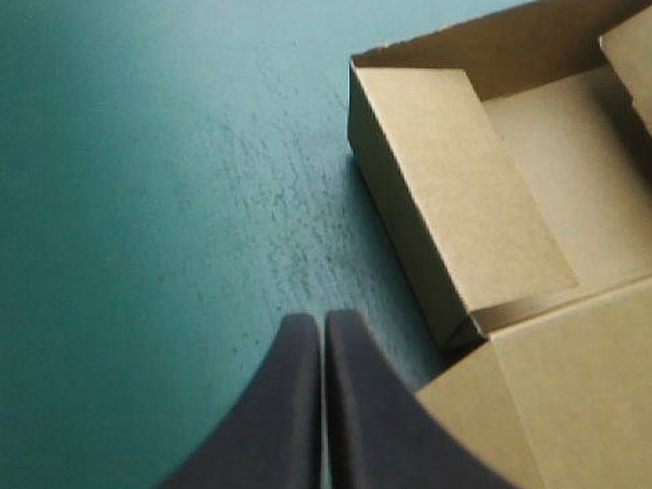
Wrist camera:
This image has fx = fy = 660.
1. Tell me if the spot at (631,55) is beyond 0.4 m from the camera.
yep
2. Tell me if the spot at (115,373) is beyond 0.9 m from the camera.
nope
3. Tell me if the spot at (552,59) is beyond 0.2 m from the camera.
yep
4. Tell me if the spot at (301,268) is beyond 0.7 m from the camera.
nope
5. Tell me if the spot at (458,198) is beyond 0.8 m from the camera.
nope
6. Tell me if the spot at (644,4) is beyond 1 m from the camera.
nope
